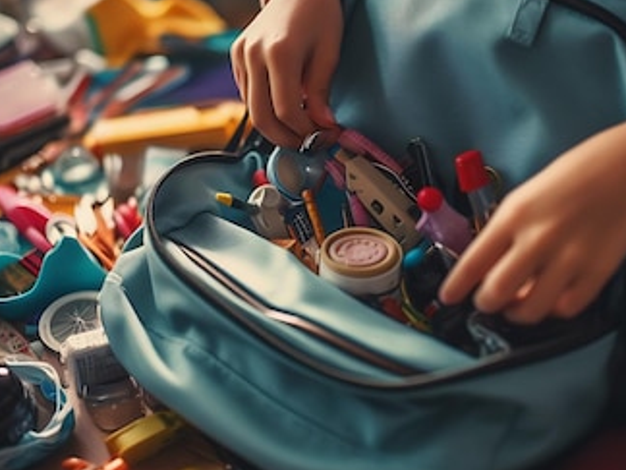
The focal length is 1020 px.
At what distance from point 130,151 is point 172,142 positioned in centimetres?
3

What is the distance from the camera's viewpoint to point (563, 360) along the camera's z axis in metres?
0.47

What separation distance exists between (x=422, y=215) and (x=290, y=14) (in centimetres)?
15

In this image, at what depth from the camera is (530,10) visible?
1.77 ft

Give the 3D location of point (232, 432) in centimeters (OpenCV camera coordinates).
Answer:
(-4, 10, 51)

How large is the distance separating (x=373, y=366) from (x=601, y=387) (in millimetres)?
111

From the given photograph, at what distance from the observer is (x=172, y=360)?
0.55m

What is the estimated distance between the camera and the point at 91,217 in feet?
2.36

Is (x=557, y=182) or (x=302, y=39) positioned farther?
(x=302, y=39)

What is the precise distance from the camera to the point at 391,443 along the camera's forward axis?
1.60 feet

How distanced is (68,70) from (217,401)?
447 mm

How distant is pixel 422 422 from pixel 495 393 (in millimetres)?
41

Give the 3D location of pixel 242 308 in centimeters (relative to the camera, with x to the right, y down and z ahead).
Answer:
(-4, 4, 52)

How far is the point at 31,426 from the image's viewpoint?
57 centimetres

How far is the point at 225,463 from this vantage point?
54cm

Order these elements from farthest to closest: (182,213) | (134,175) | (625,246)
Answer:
1. (134,175)
2. (182,213)
3. (625,246)

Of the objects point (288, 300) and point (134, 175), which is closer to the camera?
point (288, 300)

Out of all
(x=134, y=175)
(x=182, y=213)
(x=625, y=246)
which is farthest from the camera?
(x=134, y=175)

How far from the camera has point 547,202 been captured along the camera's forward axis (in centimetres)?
47

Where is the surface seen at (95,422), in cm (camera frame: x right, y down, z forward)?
(-12, 11, 58)

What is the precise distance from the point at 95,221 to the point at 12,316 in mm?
97

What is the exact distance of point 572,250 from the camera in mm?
460
